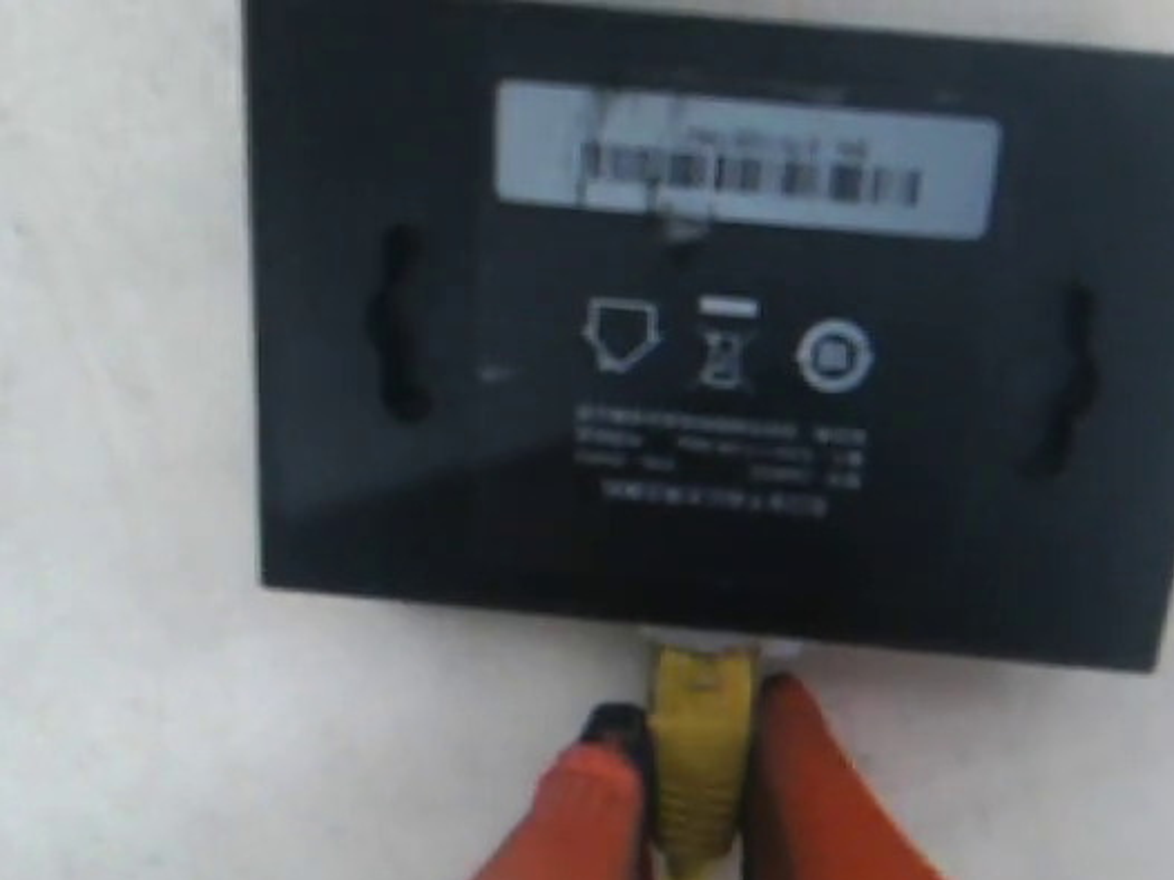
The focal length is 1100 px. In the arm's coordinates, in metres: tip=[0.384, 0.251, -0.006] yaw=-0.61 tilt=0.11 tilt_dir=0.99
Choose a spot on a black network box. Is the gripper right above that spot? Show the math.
Black network box: pixel (737, 427)
Where the gripper would land: (706, 783)
Offset right in the image ~ 0.002 m
Offset up in the image ~ 0.043 m
Image right, in the arm's axes = (cos(yaw), sin(yaw)) = (cos(-0.61), sin(-0.61)) = (0.820, -0.573)
Image up, in the arm's axes = (-sin(yaw), cos(yaw)) = (0.573, 0.820)
Move = offset right * image right + offset up * image up = 0.002 * (0.820, -0.573) + 0.043 * (0.573, 0.820) = (0.026, 0.034) m
New position = tip + move = (0.384, 0.251) + (0.026, 0.034) = (0.410, 0.285) m
Distance to move = sqrt(0.026**2 + 0.034**2) = 0.043 m
Lined up (within 0.02 m)? 0.043 >= 0.02, so no
